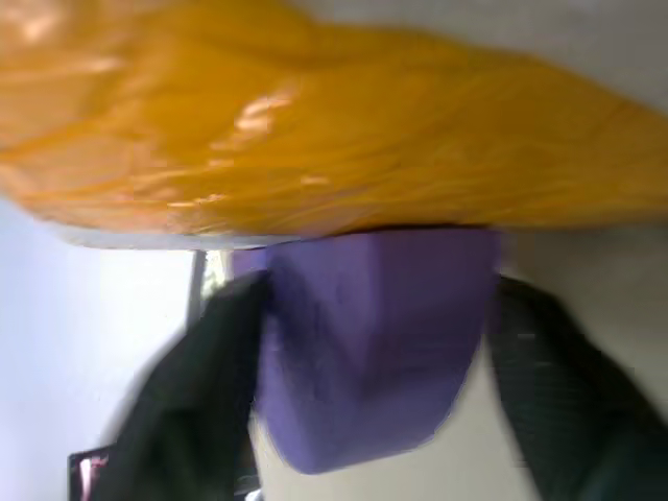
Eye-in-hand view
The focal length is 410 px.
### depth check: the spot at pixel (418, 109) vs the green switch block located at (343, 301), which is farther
Green switch block not found.

### Based on this photo, what's the distance between the purple block located at (366, 377) and the spot at pixel (320, 213)? Roughly is fine. Spell it out.
Three centimetres.

### Where along the depth axis is the spot at pixel (335, 143), counting from the camera? Roughly is fine. Spell it out.
Five centimetres.

### How far does the spot at pixel (472, 288) lie from the point of view of this shot? Roughly is fine. Spell it out.
Seven centimetres.

